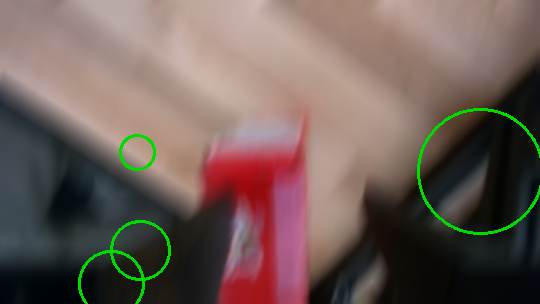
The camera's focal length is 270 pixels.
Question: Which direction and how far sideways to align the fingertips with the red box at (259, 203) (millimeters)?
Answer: 17 millimetres to the left

